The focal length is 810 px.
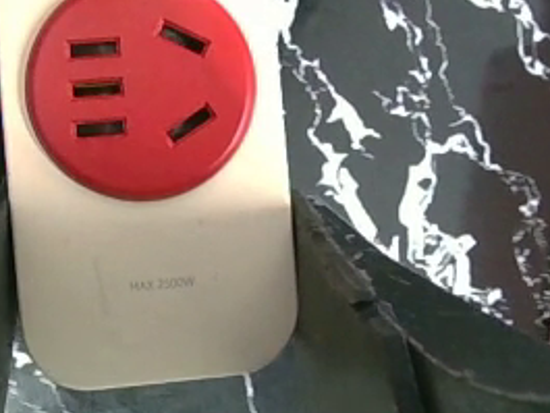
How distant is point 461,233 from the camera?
0.278 meters

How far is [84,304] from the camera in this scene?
134 millimetres

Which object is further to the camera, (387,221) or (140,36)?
(387,221)

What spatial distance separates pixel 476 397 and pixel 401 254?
0.187 metres

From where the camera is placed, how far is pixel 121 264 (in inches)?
5.27

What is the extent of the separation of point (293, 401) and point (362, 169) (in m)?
0.067

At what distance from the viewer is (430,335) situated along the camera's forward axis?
8.8cm

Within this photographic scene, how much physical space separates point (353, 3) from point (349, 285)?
139 millimetres

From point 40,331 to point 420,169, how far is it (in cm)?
15.4

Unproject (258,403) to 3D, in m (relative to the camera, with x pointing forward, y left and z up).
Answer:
(0.215, 0.005, -0.050)

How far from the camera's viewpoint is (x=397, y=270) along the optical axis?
0.111 meters

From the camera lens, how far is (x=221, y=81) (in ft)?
0.421

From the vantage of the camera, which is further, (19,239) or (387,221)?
(387,221)

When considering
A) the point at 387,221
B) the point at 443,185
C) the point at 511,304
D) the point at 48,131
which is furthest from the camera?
the point at 511,304

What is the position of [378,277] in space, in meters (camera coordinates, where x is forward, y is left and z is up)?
(0.109, -0.013, -0.009)

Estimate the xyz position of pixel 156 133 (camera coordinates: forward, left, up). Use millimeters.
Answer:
(127, 19, 11)

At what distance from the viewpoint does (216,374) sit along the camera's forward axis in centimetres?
14.3

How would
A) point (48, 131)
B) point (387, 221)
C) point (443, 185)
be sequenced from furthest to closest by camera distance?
point (443, 185) → point (387, 221) → point (48, 131)

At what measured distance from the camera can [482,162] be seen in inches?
11.23

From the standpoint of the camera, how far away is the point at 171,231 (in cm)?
13.5

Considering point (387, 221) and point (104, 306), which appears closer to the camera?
point (104, 306)

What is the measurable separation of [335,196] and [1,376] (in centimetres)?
12.2
